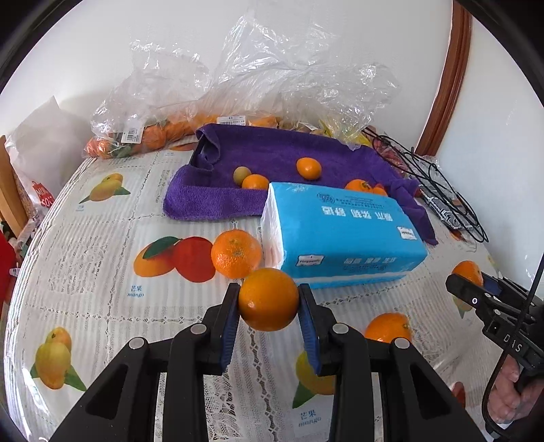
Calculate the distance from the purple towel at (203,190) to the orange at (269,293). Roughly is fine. 139 mm
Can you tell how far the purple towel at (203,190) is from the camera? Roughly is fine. 196 mm
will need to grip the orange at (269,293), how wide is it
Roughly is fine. 30 mm
